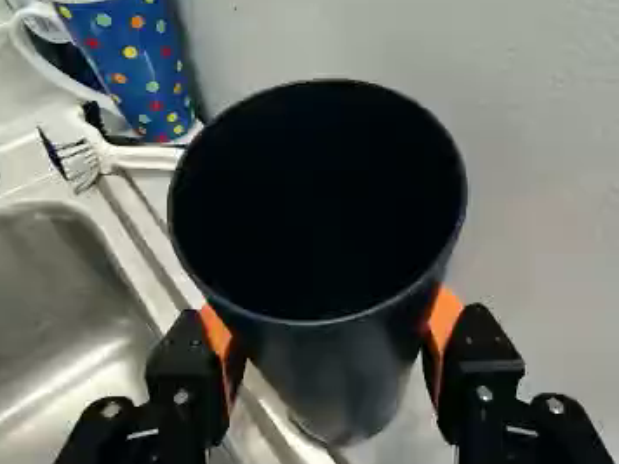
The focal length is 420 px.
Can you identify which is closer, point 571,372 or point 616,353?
point 616,353

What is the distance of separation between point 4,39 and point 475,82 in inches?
18.01

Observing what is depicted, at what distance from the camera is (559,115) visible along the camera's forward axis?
125mm

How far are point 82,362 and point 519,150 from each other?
1.618ft

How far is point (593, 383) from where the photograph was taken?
173mm

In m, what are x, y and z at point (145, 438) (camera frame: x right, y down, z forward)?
(-0.045, 0.057, 0.119)

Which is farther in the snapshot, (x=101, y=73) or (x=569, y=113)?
(x=101, y=73)

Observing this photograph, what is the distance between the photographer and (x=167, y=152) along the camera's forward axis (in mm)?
361

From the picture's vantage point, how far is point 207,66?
364 mm

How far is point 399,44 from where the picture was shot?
0.166 meters

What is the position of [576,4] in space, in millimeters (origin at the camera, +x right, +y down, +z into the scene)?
(72, -61, 104)

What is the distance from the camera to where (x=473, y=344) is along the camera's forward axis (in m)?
0.127

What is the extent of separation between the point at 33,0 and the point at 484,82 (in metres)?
0.394

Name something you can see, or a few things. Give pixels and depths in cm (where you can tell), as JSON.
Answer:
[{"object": "brush", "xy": [105, 155], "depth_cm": 36.1}, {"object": "black cup", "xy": [357, 383]}, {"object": "dotted blue mug", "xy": [131, 42], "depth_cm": 32.3}]

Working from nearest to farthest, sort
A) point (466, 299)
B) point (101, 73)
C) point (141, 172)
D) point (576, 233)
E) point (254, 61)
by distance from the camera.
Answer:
point (576, 233) < point (466, 299) < point (254, 61) < point (101, 73) < point (141, 172)

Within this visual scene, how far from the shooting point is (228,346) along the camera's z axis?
6.02 inches

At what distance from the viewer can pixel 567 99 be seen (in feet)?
0.394

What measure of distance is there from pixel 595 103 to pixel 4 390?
0.559 metres
